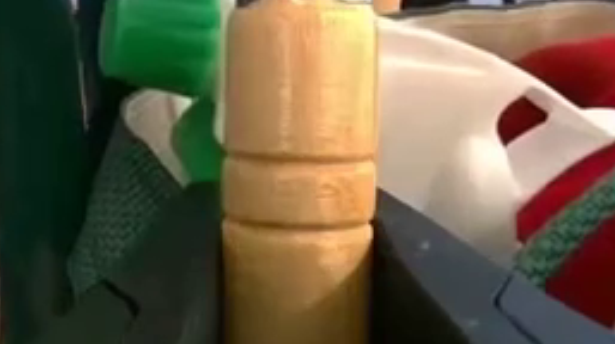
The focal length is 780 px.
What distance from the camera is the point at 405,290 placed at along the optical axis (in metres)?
0.08

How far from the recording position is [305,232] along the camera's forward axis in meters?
0.08

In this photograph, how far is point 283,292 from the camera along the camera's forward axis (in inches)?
3.32

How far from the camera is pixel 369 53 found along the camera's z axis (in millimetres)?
88

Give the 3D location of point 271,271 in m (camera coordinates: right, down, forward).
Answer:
(-0.004, 0.010, 0.084)

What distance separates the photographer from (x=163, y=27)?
115 millimetres

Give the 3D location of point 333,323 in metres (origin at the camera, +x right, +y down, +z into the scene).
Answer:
(0.002, 0.016, 0.086)

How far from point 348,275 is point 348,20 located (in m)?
0.03

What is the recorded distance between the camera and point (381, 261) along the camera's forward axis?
0.283ft

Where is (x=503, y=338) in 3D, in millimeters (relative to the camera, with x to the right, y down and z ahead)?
(16, 13, 68)

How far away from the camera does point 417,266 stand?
8.1 cm

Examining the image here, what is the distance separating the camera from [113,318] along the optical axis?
0.07 m

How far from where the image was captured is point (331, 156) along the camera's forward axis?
0.09 metres
